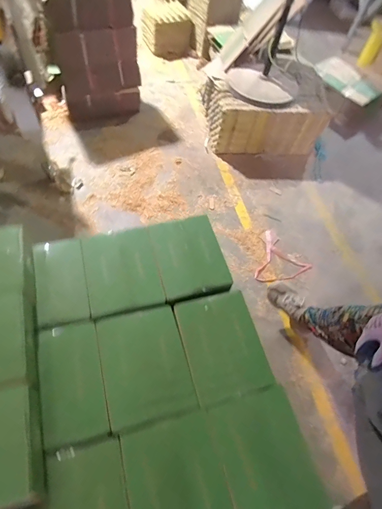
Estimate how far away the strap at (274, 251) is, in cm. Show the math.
Edge pixels: (256, 269), (311, 268)
True size: about 26.8 cm
Apparent size = sqrt((311 - 256)^2 + (269 - 268)^2) = 55 px
Focal length: about 330 px
Depth = focal length * true size / apparent size = 330 * 26.8 / 55 = 160.8 cm
